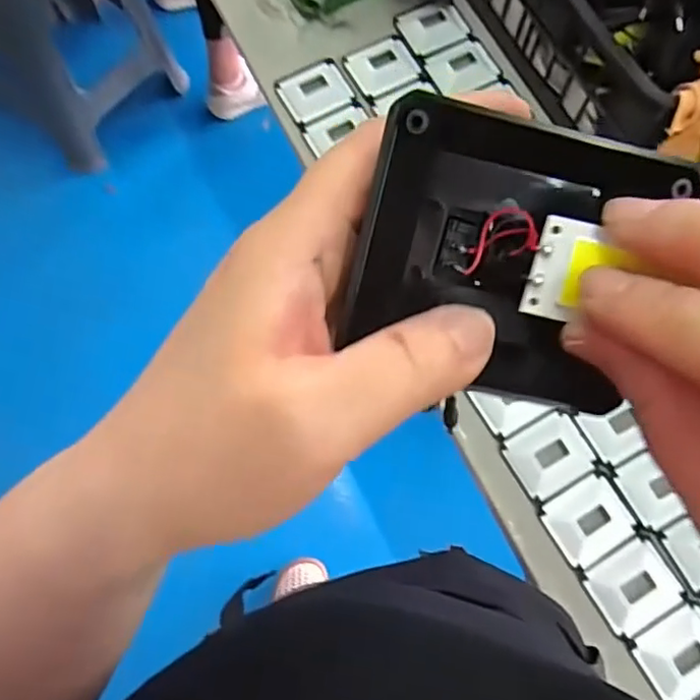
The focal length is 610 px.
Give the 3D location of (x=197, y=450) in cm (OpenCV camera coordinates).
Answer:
(-3.2, 2.1, 12.8)

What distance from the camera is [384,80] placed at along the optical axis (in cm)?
72.1

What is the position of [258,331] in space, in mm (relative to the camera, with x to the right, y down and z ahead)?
(-20, -4, 132)

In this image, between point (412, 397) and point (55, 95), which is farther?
point (55, 95)

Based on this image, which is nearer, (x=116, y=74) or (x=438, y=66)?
(x=438, y=66)

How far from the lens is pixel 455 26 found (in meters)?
0.74

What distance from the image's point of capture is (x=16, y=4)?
1.32m

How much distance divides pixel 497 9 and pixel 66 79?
1.07 m

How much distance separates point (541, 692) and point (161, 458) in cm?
18.2

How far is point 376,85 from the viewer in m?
0.72

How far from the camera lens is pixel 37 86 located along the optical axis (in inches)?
58.99

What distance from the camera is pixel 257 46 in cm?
74.6

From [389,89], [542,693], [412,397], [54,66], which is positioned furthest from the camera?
[54,66]

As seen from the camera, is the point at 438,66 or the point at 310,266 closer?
the point at 310,266

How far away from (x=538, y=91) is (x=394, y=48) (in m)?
0.18

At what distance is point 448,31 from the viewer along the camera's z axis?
0.74m

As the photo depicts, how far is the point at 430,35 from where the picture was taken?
739mm

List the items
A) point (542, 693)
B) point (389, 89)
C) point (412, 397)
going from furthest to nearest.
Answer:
point (389, 89), point (542, 693), point (412, 397)

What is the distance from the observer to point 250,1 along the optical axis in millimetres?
758

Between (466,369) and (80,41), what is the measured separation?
201.8cm

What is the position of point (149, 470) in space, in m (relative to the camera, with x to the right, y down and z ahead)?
(-0.044, 0.026, 0.132)

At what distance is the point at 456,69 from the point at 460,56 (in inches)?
0.83

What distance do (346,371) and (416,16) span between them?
2.479 ft
